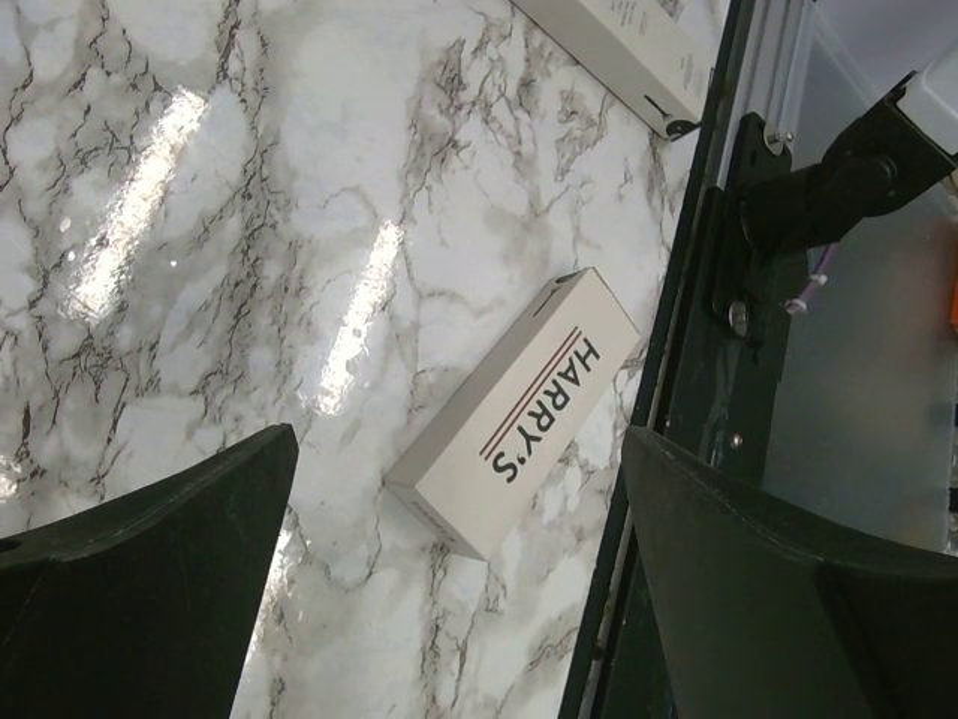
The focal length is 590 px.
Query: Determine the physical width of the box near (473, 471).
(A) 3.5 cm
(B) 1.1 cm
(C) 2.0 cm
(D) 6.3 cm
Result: D
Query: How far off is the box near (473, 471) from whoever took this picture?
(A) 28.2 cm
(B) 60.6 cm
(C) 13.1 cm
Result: A
